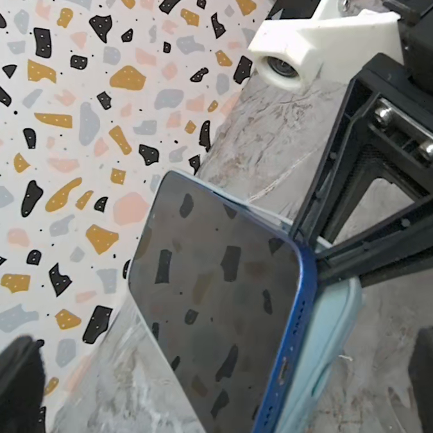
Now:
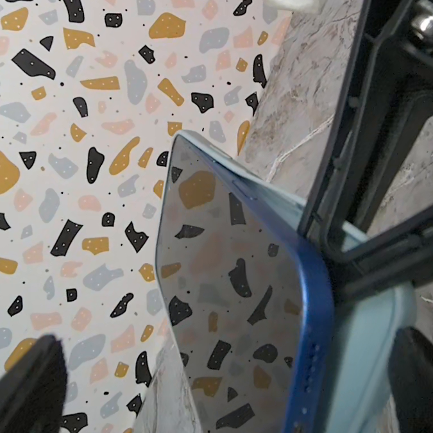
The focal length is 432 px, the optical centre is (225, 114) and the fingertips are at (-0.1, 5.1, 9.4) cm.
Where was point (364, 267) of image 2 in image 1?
[332, 262]
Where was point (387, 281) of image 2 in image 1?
[346, 272]
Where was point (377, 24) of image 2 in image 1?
[353, 108]
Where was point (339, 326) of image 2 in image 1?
[315, 299]
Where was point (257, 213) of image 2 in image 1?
[255, 223]
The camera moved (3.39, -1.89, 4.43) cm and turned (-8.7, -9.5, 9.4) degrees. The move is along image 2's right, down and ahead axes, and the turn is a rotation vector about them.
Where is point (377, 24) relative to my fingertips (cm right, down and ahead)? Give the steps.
In image 1: (353, 108)
Lens distortion: small
Without the rotation = (353, 108) rotated by (8.7, 9.5, -9.4) degrees = (430, 10)
Disparity in x = 430 - 377 = 53 px
Pixels from centre = 430 - 225 = 205 px
Depth = (focal length · move right - pixels from centre · move ahead) / disparity = (432 · 3.39 - 205 · 4.43) / 53 = (1464.48 - 908.15) / 53 = 556.33 / 53 = 10.5 cm
Right of the camera ≈ 3.7 cm
Down from the camera ≈ -2.0 cm
From the fingertips = (right, down, depth) - fingertips = (3.7, -2.0, 10.5) - (-0.1, 5.1, 9.4) = (3.8, -7.1, 1.1) cm
Between the fingers? no
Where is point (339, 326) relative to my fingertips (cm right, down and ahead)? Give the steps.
In image 1: (315, 299)
Lens distortion: small
Without the rotation = (315, 299) rotated by (8.7, 9.5, -9.4) degrees = (411, 211)
Disparity in y = 211 - 326 = -115 px
Pixels from centre = 211 - 114 = 97 px
Depth = (focal length · move down - pixels from centre · move ahead) / disparity = (432 · (-1.89) - 97 · 4.43) / (-115) = (-816.48 - 429.71) / (-115) = -1246.19 / (-115) = 10.8 cm
Right of the camera ≈ 2.9 cm
Down from the camera ≈ 5.0 cm
From the fingertips = (right, down, depth) - fingertips = (2.9, 5.0, 10.8) - (-0.1, 5.1, 9.4) = (3.0, -0.1, 1.4) cm
Between the fingers? maybe
